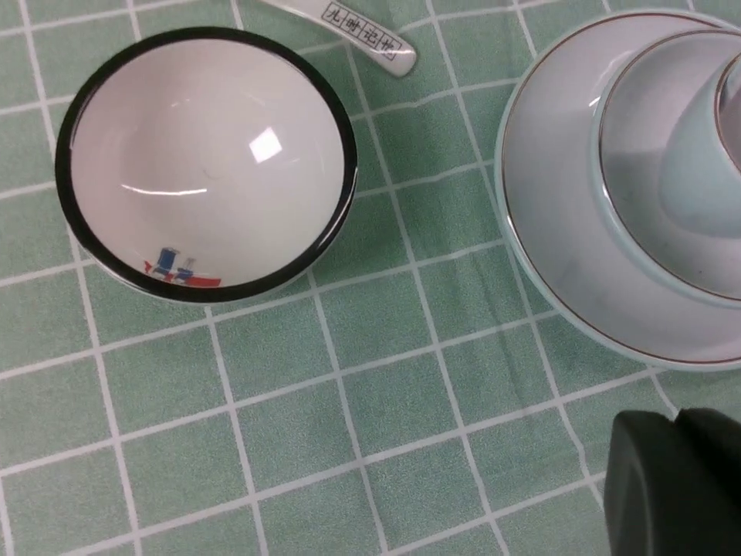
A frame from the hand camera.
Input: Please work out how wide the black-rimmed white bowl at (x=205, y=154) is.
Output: 11.3 centimeters.
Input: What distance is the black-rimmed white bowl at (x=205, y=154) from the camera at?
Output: 29.9 centimeters.
